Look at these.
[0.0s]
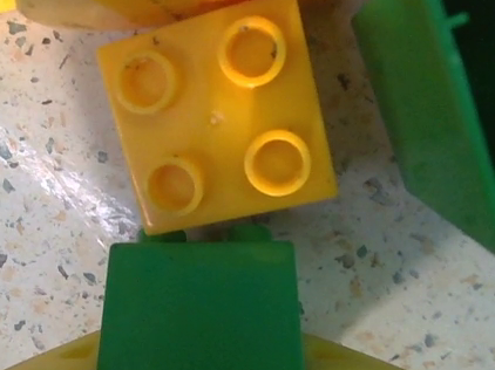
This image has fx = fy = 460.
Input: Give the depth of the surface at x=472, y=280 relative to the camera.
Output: 91 mm
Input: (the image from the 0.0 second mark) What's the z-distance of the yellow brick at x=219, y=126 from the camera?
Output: 70 mm
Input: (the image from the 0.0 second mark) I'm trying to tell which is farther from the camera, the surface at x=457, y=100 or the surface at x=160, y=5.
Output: the surface at x=160, y=5
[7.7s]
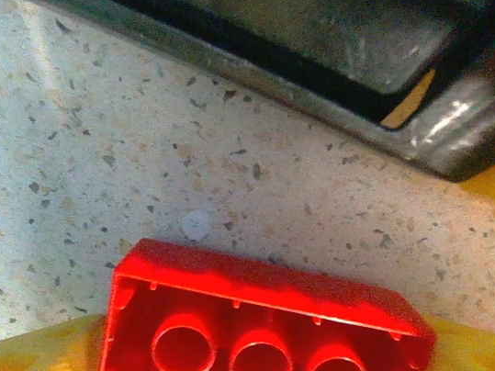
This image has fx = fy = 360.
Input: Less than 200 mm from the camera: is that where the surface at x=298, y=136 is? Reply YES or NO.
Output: YES
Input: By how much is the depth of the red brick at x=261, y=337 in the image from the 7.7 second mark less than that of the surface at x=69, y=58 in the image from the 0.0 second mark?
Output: 22 mm
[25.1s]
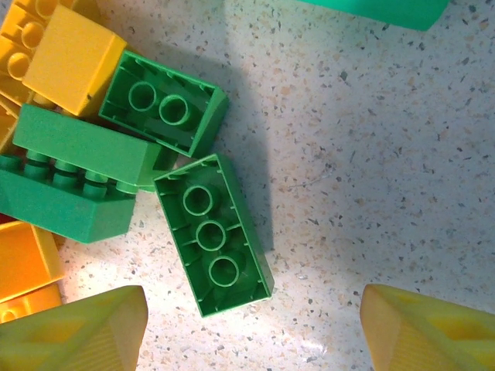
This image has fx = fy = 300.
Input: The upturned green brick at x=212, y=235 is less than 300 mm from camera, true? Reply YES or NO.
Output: YES
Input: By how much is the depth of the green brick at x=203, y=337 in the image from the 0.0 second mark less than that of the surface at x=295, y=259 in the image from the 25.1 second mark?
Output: 74 mm
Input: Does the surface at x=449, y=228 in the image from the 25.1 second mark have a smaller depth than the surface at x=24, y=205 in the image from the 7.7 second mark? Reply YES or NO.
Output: NO
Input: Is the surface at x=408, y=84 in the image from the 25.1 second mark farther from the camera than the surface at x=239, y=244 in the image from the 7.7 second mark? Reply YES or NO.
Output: YES
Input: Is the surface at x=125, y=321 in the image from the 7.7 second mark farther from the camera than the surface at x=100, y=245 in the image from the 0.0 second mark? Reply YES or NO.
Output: NO
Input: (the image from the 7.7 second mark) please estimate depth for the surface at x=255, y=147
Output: 85 mm
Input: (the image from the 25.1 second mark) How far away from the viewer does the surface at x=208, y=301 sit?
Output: 130 mm
